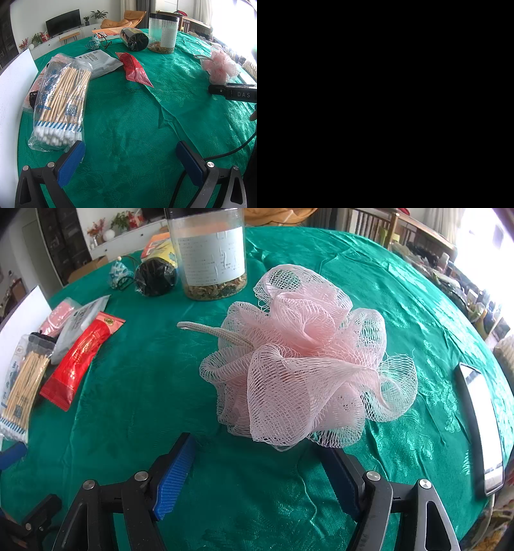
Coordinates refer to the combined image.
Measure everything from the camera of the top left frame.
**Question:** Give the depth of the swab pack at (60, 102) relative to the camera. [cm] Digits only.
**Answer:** 10.7

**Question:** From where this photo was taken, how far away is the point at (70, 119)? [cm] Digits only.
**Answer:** 10.3

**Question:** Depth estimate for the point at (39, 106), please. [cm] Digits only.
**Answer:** 9.9

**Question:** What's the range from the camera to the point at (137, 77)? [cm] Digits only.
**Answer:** 14.3

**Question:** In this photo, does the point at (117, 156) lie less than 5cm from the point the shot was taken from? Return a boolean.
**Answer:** false

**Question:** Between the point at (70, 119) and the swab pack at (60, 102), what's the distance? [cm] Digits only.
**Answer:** 2.4

